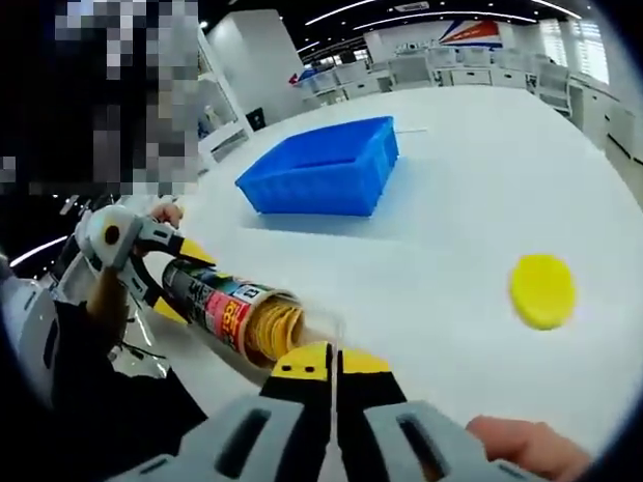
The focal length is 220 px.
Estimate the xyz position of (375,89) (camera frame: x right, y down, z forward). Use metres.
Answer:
(0.568, -1.640, 1.901)

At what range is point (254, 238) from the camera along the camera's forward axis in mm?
331

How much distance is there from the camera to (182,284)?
20.0cm

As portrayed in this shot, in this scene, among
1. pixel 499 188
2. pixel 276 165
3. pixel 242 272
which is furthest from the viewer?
pixel 276 165

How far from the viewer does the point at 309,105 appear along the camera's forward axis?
2.463 m

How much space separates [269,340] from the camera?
13.7 centimetres

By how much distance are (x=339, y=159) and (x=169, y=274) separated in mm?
342

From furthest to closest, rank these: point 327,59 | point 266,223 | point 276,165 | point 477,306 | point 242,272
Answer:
point 327,59 → point 276,165 → point 266,223 → point 242,272 → point 477,306

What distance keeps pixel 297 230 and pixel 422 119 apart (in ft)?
1.359

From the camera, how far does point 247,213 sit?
1.338 ft

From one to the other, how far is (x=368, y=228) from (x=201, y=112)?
1.433 metres

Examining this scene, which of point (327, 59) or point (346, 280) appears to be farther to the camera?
point (327, 59)

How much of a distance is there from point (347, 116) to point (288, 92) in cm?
238.5

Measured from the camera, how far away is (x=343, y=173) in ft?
0.729

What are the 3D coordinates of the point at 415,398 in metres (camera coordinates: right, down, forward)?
(0.063, 0.110, 0.113)

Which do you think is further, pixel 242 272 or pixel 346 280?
pixel 242 272

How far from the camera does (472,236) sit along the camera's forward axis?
7.09 inches

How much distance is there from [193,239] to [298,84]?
2694 mm

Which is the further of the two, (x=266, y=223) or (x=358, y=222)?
(x=266, y=223)

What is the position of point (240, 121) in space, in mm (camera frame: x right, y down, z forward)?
(-505, -724, 1129)

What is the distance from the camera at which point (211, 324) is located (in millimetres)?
154

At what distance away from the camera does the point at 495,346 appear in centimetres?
10.8

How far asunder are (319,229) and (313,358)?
0.209m
